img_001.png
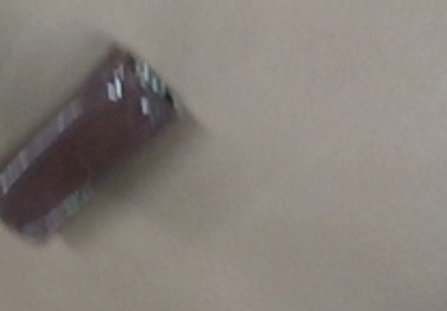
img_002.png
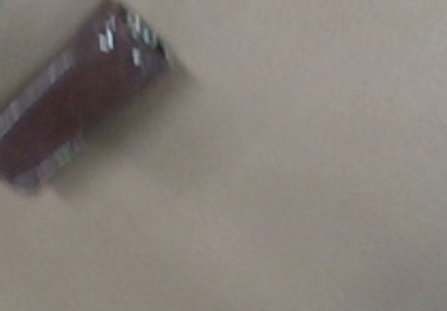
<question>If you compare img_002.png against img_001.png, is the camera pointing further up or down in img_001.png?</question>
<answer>Up</answer>
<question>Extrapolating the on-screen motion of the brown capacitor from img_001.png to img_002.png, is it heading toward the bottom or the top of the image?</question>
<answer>The top</answer>
